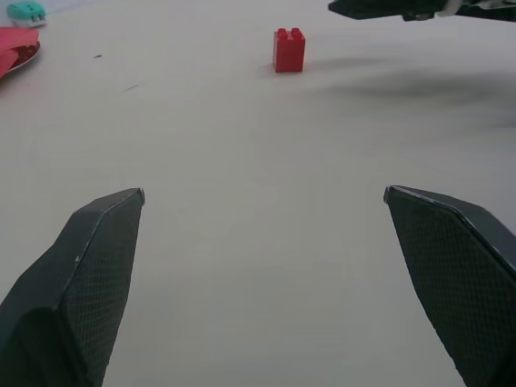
Would the red cube at [289, 44] go between two walls 4.7 centimeters apart?
A. No
B. Yes
B
What is the distance between the camera and the red cube at [289, 44]?
A. 82.3 centimeters
B. 17.4 centimeters
C. 37.9 centimeters
D. 8.0 centimeters
C
